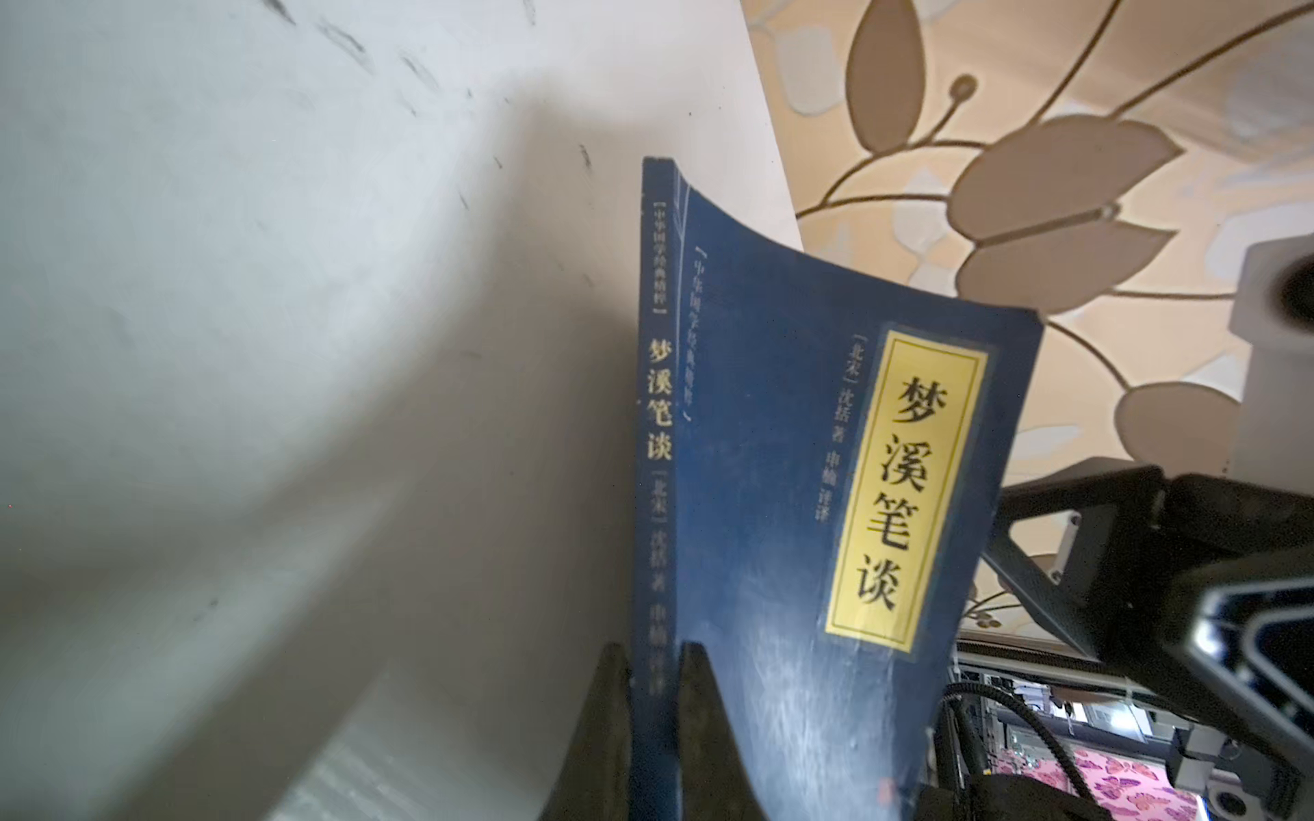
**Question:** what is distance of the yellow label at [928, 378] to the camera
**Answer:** About 15 cm.

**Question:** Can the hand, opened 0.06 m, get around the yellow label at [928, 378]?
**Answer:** Yes.

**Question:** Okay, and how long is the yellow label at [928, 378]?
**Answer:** About 9 cm.

